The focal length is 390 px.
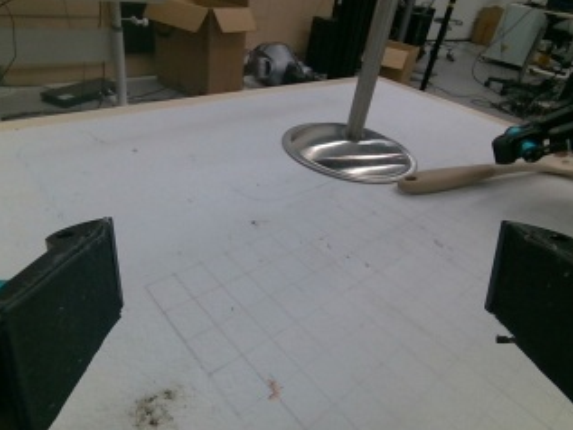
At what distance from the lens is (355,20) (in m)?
2.353

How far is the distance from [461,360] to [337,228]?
0.128 m

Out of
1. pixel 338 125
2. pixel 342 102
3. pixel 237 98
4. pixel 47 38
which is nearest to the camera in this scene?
pixel 338 125

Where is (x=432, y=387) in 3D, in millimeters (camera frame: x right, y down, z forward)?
(75, 89, 207)

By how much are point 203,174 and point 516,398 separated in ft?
0.905

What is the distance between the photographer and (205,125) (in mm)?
446

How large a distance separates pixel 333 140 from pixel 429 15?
3498mm

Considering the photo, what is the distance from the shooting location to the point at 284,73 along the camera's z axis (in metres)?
2.422

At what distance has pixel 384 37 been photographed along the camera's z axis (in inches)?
15.11

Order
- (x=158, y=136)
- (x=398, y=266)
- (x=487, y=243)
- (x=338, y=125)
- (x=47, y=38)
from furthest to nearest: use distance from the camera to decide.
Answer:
(x=47, y=38) → (x=338, y=125) → (x=158, y=136) → (x=487, y=243) → (x=398, y=266)

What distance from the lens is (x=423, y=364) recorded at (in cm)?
21.8

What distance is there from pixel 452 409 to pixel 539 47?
4390 millimetres

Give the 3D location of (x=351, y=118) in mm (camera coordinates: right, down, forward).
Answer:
(71, -106, 432)

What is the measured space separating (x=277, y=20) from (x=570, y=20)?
2.627 m

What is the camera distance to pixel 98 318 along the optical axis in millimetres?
78

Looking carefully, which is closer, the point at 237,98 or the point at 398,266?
the point at 398,266

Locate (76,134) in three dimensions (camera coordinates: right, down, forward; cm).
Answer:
(-21.1, -8.1, 38.0)

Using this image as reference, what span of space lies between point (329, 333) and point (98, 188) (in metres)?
0.213

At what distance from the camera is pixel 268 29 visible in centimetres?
277.8

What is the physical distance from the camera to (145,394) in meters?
0.175

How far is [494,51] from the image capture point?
3830mm

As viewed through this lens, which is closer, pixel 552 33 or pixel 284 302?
pixel 284 302

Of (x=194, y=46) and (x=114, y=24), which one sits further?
(x=194, y=46)
